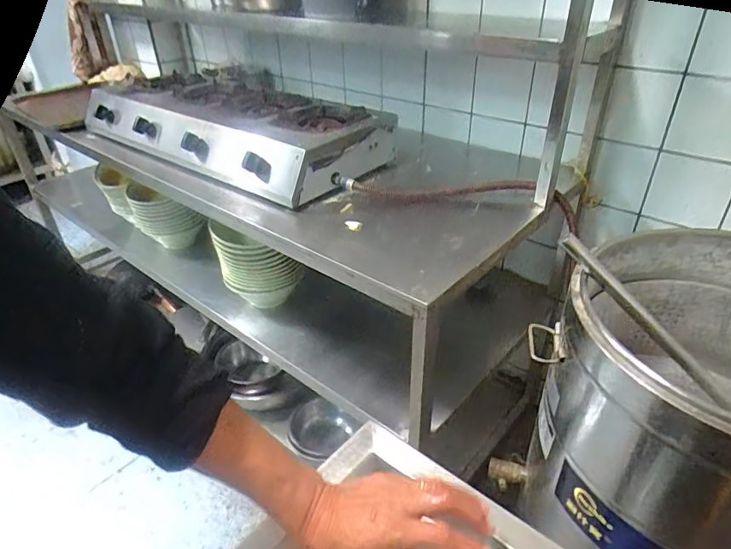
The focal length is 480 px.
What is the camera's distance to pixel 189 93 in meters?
1.443

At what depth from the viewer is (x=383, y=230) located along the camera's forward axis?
3.130ft

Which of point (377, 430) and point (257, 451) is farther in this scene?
point (377, 430)

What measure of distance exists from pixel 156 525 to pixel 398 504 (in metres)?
1.165

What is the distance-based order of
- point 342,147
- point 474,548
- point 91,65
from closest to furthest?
point 474,548 < point 342,147 < point 91,65

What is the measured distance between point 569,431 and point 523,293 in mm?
579

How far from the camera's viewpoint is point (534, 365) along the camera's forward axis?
1.474m

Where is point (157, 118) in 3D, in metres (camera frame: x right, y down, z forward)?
(-0.535, -0.401, 1.246)

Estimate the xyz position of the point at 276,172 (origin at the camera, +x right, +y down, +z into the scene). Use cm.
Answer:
(-18.2, -20.8, 98.5)

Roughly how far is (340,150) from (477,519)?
807 millimetres

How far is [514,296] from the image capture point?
1323mm

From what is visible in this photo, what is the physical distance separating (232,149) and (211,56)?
42.81 inches

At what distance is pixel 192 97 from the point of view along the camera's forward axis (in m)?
1.398

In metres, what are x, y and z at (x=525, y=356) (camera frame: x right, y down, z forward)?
(0.475, 0.242, 1.434)

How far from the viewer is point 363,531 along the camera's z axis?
0.379 m

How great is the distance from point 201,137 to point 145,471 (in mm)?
967

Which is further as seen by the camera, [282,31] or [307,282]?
[282,31]

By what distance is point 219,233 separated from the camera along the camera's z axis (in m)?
1.131

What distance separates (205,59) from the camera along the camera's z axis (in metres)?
1.982

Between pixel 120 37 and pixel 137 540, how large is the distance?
194.4 cm

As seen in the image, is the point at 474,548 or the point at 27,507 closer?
the point at 474,548

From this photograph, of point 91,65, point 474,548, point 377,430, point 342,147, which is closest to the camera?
point 474,548

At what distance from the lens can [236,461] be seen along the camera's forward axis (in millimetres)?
385
